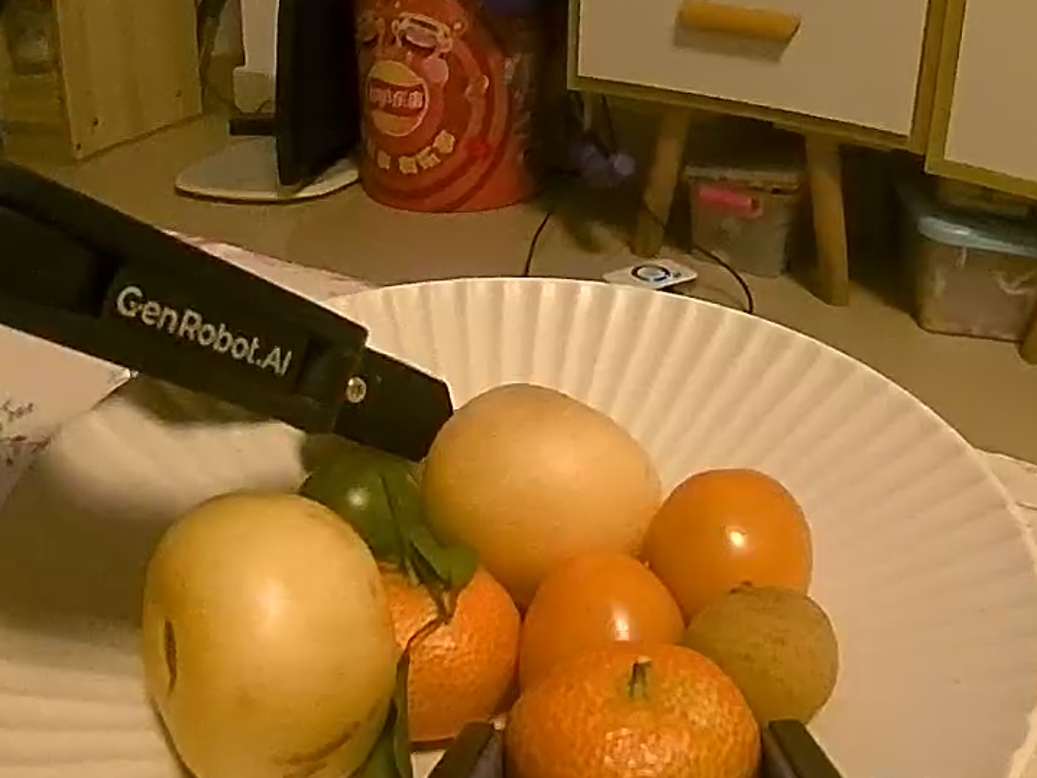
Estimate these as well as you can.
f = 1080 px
Would it be correct to say the orange fruit at <635, 755> sits farther from the lens than the pale round fruit at <531, 475>?
no
Turning the photo upside down by spinning it 180 degrees, on which side would the plate at <932, 592> appear, left or right?
left
If a horizontal line sweeps up the photo from its bottom edge, which would it touch first, the pale round fruit at <531, 475> or the orange fruit at <635, 755>?
the orange fruit
To touch the orange fruit at <635, 755>, would the camera have to travel farther than the pale round fruit at <531, 475> is from it?
no
If you ran np.fliplr on the photo, which side would the plate at <932, 592> appear on, right or left?
left
If the photo is rotated 90 degrees clockwise, which ends up farther right: the orange fruit at <635, 755> or the pale round fruit at <531, 475>?
the pale round fruit
